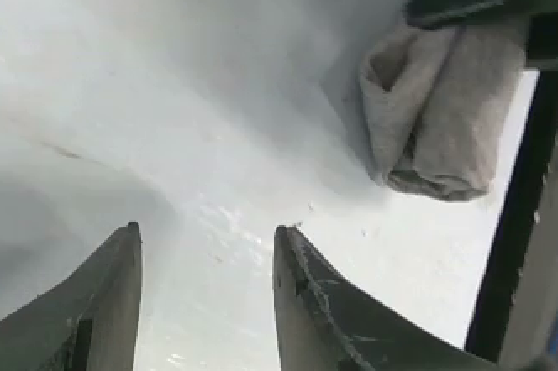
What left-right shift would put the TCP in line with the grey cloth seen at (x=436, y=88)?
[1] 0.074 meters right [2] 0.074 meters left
1
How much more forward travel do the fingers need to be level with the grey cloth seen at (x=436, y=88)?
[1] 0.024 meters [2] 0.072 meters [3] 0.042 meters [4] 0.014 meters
2
